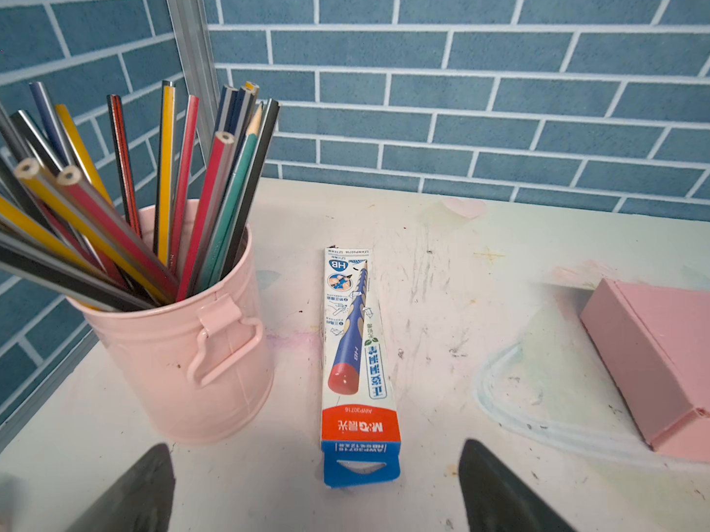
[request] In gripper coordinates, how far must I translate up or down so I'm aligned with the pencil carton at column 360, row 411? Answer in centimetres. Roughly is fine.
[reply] It's 8 cm down.
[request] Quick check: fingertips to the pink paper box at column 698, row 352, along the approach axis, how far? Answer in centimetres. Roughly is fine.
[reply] About 10 cm.
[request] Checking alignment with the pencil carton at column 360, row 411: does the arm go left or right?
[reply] Right, no doubt.
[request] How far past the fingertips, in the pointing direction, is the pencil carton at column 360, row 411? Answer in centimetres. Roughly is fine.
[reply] 9 cm forward.
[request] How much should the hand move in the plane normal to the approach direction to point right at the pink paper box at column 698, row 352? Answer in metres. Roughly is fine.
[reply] It's 0.24 m right and 0.05 m down.
